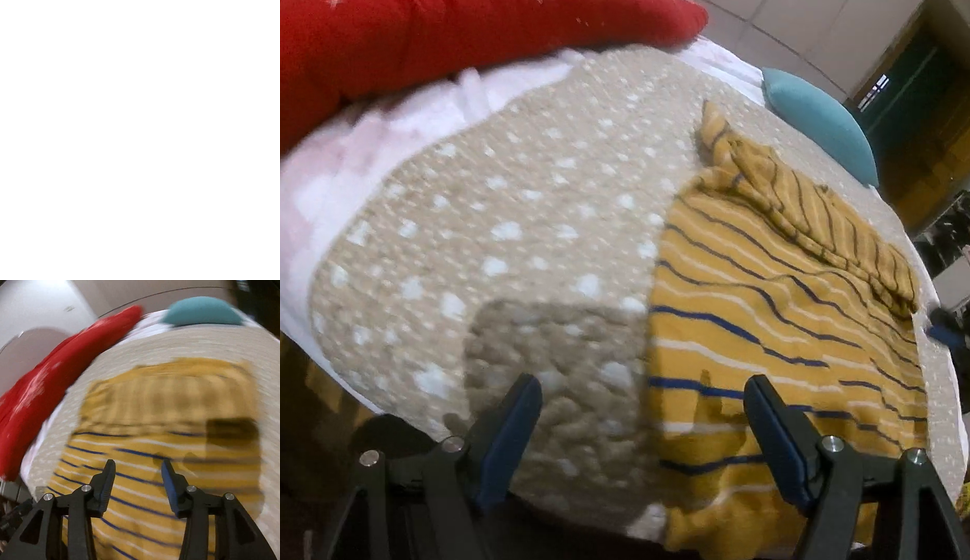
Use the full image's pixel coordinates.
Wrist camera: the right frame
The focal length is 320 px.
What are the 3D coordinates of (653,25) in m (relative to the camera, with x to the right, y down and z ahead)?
(0.048, -0.537, 0.509)

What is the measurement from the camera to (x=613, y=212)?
0.22 metres

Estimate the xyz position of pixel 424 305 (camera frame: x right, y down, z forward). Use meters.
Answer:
(-0.102, 0.012, 0.139)

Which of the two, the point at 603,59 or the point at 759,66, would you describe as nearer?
the point at 603,59

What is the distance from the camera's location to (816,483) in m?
0.06

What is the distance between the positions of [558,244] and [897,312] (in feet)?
1.48

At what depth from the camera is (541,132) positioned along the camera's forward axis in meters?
0.25

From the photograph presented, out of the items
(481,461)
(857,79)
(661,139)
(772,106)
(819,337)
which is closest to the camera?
(481,461)

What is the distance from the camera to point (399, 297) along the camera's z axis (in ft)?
0.45

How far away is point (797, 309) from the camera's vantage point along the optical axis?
0.24 metres

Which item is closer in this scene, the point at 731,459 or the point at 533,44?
the point at 731,459

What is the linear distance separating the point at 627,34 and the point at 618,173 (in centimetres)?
44.4

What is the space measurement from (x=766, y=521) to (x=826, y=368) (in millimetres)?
123

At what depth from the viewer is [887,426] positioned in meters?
0.20

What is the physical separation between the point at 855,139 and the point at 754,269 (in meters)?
0.78

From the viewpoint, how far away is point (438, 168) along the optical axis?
0.619ft

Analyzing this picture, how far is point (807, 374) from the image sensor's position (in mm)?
195
